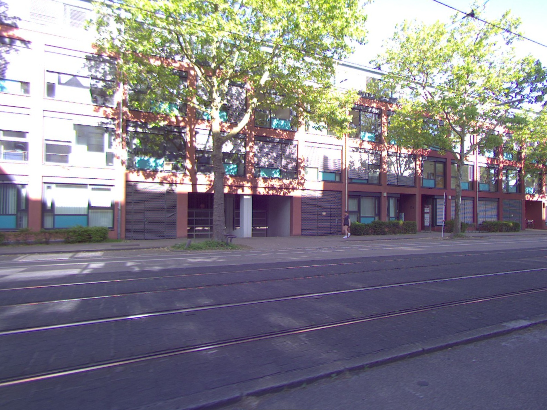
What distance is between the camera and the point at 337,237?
20.3m

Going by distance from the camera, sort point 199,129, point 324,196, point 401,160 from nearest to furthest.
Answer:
point 199,129 < point 324,196 < point 401,160

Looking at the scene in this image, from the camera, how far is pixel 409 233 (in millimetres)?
23765

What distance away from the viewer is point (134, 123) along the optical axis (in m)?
19.4

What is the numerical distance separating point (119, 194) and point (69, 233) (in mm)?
3292

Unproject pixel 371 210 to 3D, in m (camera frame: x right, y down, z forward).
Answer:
(7.77, 0.40, 26.37)

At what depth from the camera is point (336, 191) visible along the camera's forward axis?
24758 millimetres

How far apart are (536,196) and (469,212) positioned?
11107 millimetres

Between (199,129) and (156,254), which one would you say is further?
(199,129)

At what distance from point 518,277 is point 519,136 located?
2843 cm

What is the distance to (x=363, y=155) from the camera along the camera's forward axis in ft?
85.0

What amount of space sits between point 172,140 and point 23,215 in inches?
394

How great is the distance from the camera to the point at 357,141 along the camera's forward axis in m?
25.6

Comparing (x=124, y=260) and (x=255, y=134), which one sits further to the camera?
(x=255, y=134)

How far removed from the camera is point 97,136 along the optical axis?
2252cm

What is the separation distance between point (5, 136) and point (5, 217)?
3833 mm

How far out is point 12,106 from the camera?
17105 millimetres

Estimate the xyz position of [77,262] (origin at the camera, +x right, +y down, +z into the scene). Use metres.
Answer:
(-6.11, 1.72, 10.82)

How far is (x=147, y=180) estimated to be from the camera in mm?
19630

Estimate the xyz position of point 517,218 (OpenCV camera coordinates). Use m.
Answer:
(25.27, 1.37, 33.69)

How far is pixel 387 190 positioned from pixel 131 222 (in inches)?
740

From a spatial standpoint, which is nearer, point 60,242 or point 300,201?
point 60,242

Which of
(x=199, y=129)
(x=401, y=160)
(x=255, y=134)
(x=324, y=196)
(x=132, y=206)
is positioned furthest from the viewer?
(x=401, y=160)
